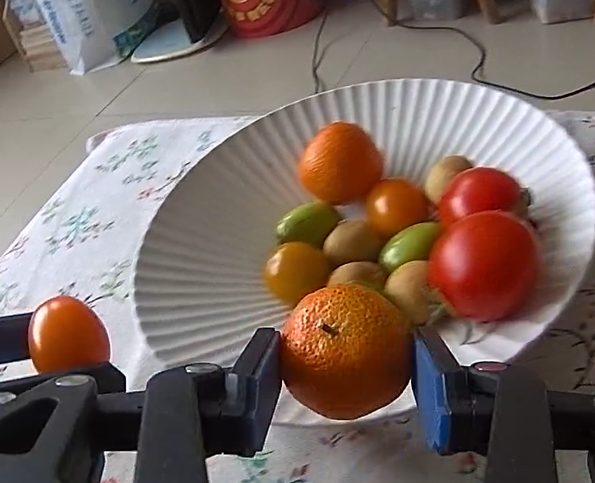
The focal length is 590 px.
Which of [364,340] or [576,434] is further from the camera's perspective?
[364,340]

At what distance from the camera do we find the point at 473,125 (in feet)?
0.946

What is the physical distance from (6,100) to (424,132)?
1666 millimetres

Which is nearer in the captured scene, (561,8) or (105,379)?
(105,379)

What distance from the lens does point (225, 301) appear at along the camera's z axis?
26.7 centimetres

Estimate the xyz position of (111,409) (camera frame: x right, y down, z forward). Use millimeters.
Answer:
(-31, 28, 93)

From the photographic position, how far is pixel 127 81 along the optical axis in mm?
1403

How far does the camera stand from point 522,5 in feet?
3.541

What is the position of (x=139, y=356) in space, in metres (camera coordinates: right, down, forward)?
(-0.080, 0.058, 0.289)

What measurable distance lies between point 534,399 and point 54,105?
158.1cm

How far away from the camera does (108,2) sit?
1.403 m

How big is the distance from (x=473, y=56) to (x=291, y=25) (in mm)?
469

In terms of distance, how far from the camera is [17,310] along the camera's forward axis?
349 mm

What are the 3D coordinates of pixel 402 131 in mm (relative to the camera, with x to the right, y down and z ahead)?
(56, -58, 309)

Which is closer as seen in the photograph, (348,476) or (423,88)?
(348,476)

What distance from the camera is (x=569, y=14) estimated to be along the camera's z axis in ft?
3.286

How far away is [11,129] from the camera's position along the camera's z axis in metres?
1.452

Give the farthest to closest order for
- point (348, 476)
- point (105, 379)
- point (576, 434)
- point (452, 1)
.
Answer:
point (452, 1) > point (348, 476) > point (105, 379) > point (576, 434)

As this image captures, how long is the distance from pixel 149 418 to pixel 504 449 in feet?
0.161

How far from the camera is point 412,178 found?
29.8cm

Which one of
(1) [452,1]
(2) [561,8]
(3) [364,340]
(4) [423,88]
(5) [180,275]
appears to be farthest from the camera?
(1) [452,1]

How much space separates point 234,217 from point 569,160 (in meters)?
0.165
